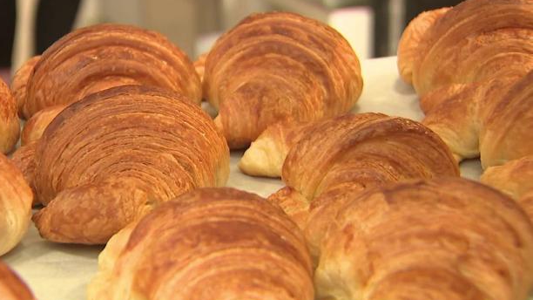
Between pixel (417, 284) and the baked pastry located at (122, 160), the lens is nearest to pixel (417, 284).
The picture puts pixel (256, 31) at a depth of eighty-seven centimetres.
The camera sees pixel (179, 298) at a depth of sixty-one centimetres.
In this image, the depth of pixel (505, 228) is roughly sixty-three centimetres.
